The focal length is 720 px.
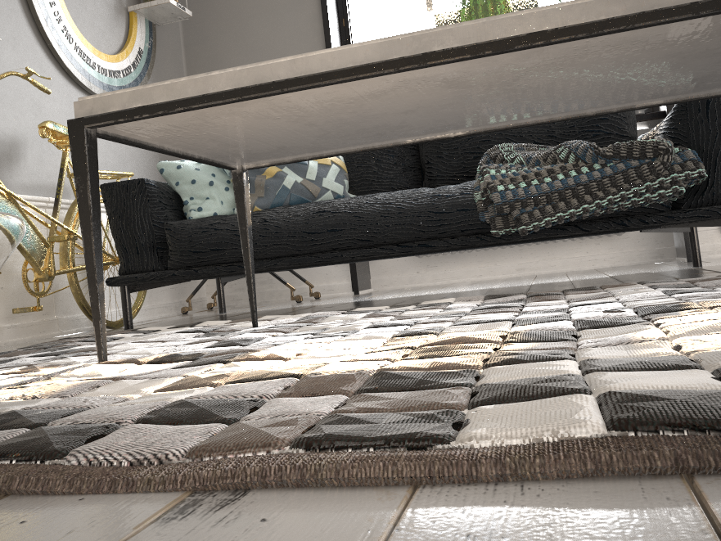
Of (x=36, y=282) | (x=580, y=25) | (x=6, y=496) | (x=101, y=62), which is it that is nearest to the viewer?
(x=6, y=496)

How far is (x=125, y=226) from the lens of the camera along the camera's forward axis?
2.73 meters

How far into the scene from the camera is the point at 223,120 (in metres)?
1.40

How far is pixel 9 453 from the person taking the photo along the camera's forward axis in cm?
59

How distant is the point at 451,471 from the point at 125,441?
11.2 inches

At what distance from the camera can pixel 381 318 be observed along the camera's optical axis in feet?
5.77

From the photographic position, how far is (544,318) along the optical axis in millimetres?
1238

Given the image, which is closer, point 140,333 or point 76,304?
point 140,333

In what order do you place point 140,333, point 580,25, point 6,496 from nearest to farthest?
point 6,496 → point 580,25 → point 140,333

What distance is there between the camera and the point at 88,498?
1.69 feet

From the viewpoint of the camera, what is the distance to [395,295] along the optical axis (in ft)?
11.2

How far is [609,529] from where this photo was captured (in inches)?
14.3

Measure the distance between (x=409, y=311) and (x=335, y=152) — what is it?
46 centimetres

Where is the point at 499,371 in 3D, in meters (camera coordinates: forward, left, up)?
(0.73, -0.14, -0.10)

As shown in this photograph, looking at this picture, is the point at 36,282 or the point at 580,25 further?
the point at 36,282

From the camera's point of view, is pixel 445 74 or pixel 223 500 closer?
pixel 223 500

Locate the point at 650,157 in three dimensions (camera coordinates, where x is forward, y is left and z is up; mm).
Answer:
(2194, -877, 342)

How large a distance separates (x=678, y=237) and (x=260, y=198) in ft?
7.76

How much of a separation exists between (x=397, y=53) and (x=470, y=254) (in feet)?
10.7

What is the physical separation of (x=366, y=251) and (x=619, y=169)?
847mm

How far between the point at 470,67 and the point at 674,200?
137 cm

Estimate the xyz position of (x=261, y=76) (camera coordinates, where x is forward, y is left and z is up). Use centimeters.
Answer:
(120, 17, 33)

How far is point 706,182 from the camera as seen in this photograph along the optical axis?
2226mm
